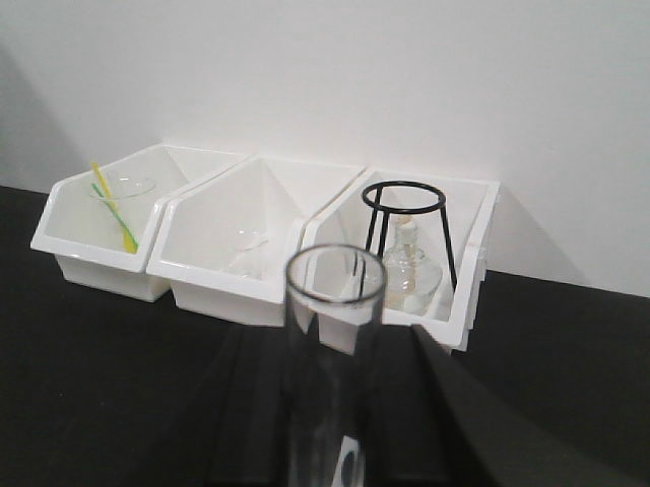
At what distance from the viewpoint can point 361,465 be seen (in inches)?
3.53

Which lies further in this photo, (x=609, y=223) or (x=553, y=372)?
(x=609, y=223)

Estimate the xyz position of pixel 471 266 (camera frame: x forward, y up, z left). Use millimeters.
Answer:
(420, -32, -121)

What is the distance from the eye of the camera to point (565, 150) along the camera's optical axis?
21.29 inches

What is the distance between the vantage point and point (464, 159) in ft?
1.916

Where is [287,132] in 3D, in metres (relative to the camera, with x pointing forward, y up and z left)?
(0.657, 0.125, 0.049)

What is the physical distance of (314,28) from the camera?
0.590 meters

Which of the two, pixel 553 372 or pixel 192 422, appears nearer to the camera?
pixel 192 422

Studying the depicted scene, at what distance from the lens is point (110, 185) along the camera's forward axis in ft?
2.077

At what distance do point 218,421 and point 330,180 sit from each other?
0.571 metres

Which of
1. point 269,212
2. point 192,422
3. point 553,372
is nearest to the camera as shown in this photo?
point 192,422

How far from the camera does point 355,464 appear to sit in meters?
0.094

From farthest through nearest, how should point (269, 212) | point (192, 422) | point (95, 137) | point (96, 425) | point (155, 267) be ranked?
point (95, 137)
point (269, 212)
point (155, 267)
point (96, 425)
point (192, 422)

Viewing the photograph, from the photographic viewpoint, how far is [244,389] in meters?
0.093

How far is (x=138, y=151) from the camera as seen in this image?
0.766m

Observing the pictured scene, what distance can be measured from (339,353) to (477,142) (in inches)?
20.42

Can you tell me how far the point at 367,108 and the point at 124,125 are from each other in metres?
0.381

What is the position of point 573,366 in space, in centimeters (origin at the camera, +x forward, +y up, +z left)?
(46.2, -12.6, -22.5)

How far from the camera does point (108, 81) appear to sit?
73.5 centimetres

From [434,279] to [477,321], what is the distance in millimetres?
65

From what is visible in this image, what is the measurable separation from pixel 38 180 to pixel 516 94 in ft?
2.549

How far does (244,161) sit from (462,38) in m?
0.297

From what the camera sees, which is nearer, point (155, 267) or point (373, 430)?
point (373, 430)
